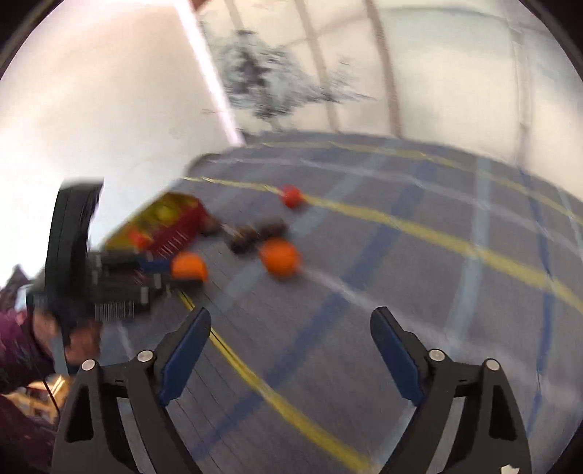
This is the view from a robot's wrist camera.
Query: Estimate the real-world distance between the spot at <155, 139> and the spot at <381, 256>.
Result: about 1.844 metres
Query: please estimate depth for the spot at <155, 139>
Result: about 1.379 metres
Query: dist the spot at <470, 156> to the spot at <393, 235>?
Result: about 0.321 metres
